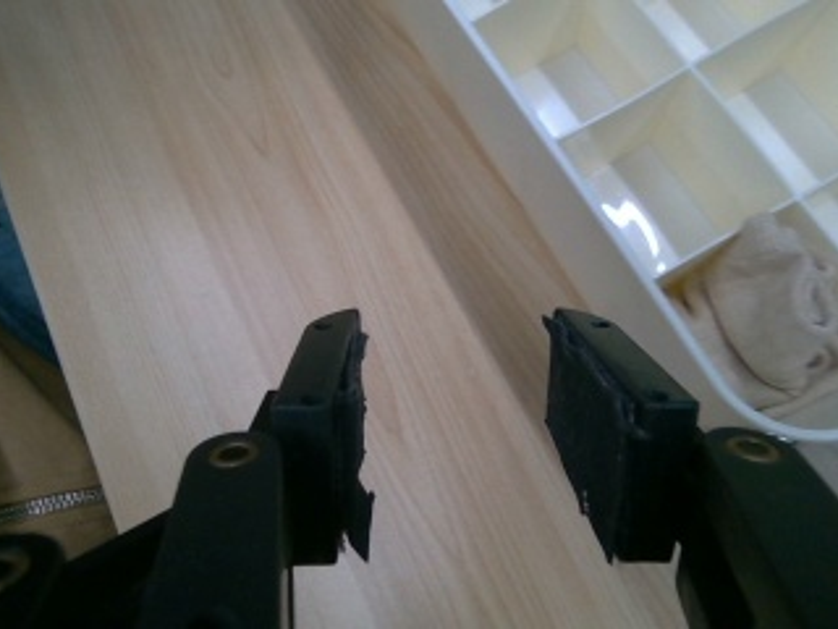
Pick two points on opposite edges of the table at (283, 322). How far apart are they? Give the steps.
True size ≈ 21.2 cm
Endpoints: (75, 395), (535, 235)
Size in the image = √((535 - 75)² + (395 - 235)²) = 487 px
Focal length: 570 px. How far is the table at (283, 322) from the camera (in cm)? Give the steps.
Depth = focal length · true size / size in the image = 570 · 21.2 / 487 = 24.8 cm
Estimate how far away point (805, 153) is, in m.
0.229
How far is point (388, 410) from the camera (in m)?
0.230
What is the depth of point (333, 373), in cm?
8.1
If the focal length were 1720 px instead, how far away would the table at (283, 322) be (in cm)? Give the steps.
Depth = focal length · true size / size in the image = 1720 · 21.2 / 487 = 74.9 cm
